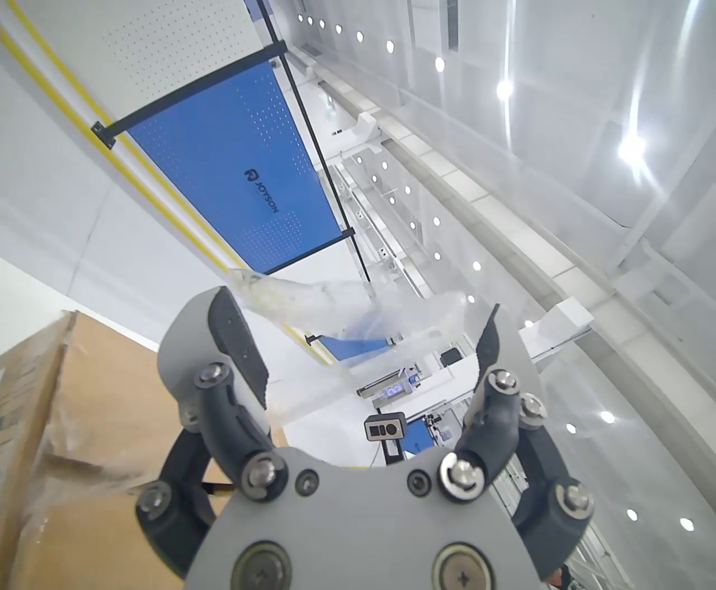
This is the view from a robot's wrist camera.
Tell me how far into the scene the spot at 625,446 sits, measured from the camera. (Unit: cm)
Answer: About 468.4 cm from the camera.
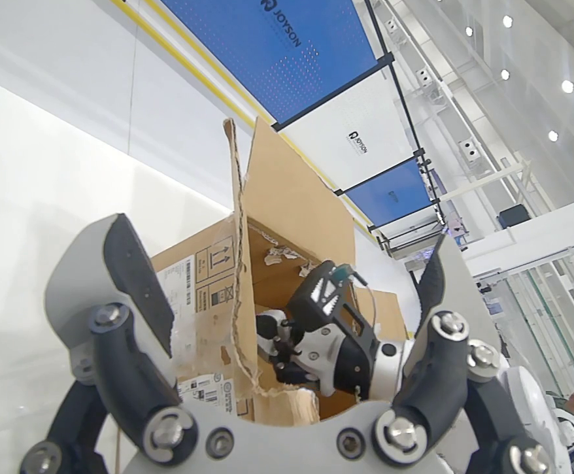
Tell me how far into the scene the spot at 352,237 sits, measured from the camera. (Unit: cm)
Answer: About 56.5 cm from the camera.
